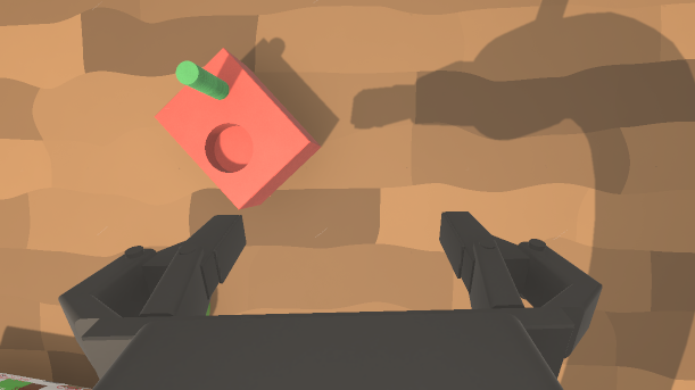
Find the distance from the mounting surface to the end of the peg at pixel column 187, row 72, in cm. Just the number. 3.3
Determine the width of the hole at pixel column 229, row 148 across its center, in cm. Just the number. 3.1
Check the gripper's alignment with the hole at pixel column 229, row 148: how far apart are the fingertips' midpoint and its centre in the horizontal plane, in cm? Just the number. 9.0
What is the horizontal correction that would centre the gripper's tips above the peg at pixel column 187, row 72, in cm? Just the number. 11.4
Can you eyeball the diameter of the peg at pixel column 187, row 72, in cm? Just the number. 1.2
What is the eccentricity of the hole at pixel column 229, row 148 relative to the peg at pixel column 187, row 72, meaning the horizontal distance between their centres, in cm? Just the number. 3.7
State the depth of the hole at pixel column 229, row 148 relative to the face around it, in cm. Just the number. 1.1
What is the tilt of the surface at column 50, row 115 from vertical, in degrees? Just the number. 90
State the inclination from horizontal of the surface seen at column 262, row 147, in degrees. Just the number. 0
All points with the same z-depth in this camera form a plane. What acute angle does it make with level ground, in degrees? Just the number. 7
